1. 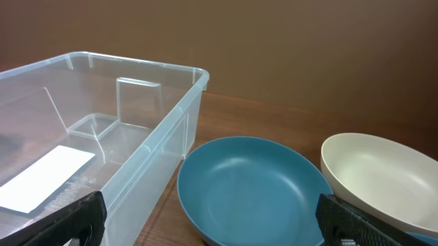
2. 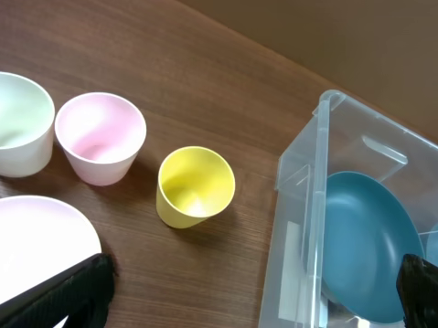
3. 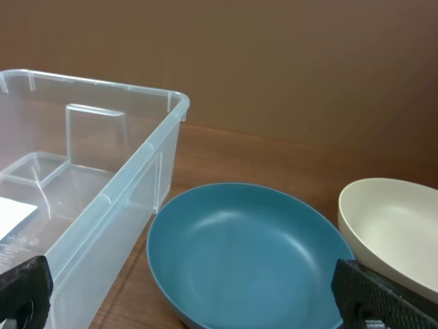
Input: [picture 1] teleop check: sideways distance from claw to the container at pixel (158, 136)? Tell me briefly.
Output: 2.2 inches left.
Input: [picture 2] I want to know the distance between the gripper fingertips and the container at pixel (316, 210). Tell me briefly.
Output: About 7.6 inches from the container at pixel (316, 210).
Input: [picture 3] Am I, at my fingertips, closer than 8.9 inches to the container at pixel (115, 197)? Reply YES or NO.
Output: YES
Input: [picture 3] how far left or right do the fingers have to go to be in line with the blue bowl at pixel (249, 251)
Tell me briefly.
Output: Looks like 2.2 inches right.
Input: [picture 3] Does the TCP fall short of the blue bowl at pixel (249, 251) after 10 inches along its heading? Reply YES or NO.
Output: NO
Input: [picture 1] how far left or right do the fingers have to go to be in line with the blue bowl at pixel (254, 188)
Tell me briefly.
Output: 2.2 inches right or so.
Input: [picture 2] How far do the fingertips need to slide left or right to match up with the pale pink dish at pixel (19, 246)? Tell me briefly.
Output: Estimate: 8.6 inches left.
